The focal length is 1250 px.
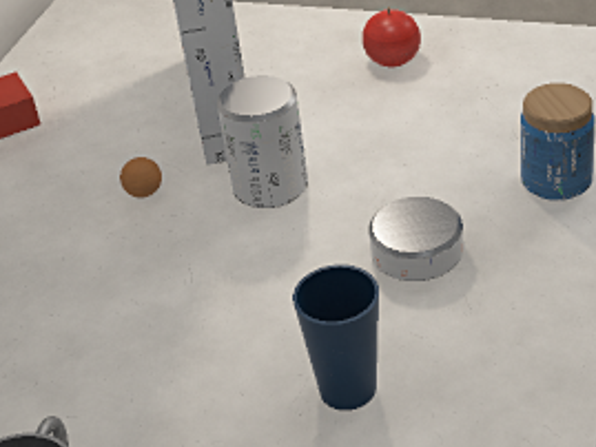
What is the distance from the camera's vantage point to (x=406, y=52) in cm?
135.0

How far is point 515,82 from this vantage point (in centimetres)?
133.3

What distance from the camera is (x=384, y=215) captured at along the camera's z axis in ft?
3.72

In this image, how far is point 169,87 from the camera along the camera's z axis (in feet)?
4.59

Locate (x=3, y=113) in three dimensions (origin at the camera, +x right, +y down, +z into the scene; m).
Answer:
(-0.303, -0.116, 1.341)

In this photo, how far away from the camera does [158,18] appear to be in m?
1.52

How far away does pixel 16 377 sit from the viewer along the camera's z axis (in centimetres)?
108.5

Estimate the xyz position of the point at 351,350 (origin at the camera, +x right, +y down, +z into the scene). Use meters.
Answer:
(0.042, 0.096, 0.958)

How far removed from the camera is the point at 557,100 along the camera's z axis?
1136 millimetres

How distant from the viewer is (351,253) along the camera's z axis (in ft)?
3.78

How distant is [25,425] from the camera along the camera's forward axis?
41.03 inches
